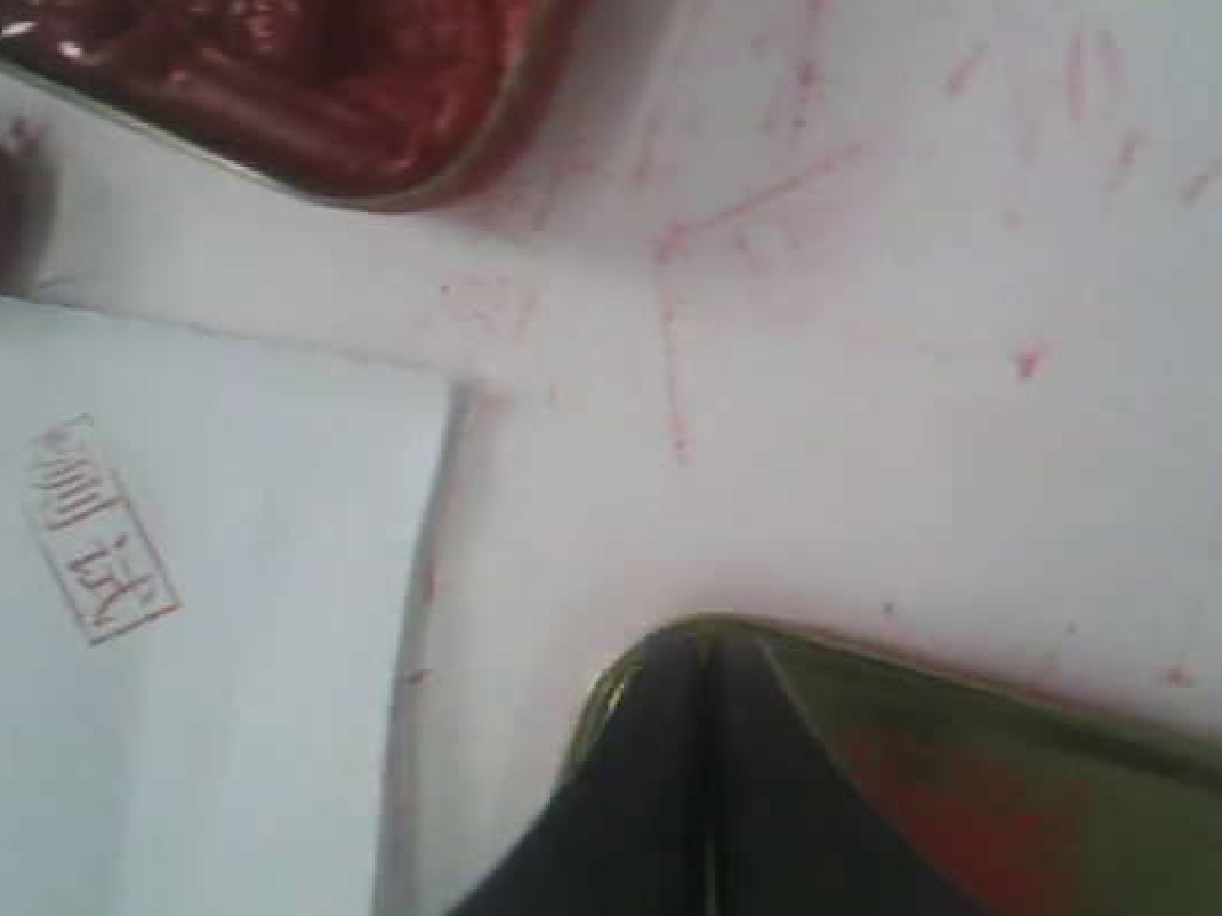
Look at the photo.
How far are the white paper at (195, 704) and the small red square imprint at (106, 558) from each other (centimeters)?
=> 3.2 cm
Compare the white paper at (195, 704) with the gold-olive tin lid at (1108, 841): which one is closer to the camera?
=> The gold-olive tin lid
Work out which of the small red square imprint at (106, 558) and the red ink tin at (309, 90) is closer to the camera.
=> The red ink tin
